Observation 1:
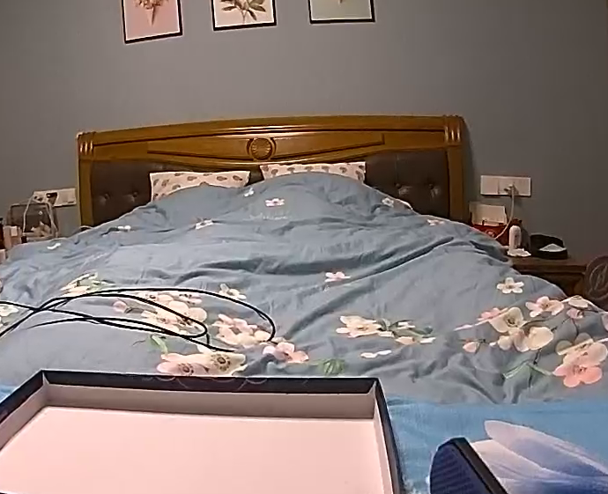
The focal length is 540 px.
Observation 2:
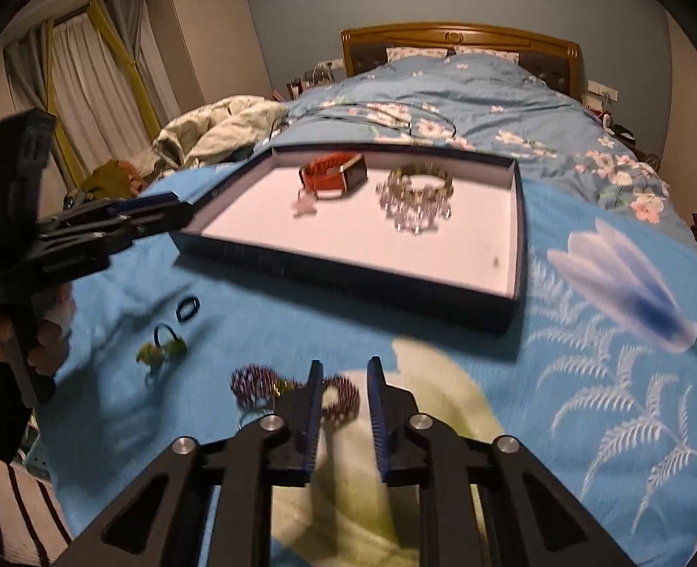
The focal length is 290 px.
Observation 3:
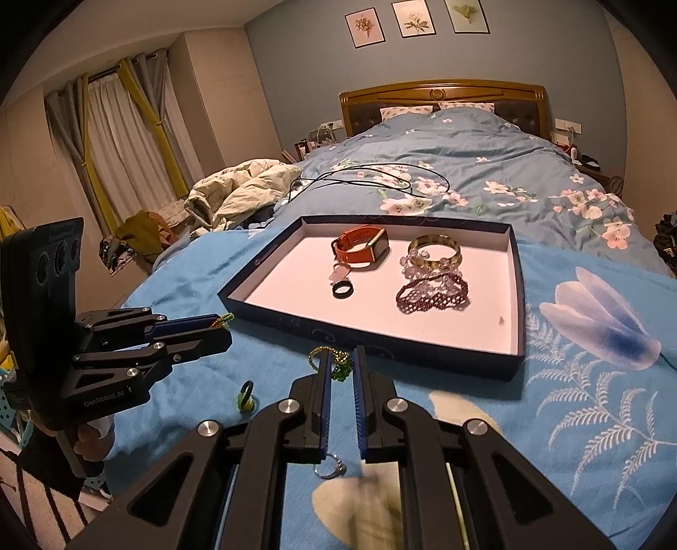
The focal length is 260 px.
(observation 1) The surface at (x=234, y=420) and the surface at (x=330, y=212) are 1.52 m apart.
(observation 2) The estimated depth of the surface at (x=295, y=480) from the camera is 0.06 m.
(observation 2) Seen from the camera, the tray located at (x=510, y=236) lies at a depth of 0.19 m.
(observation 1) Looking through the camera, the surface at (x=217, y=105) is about 2.47 m away.
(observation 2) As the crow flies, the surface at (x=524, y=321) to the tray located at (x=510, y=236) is 0.08 m.
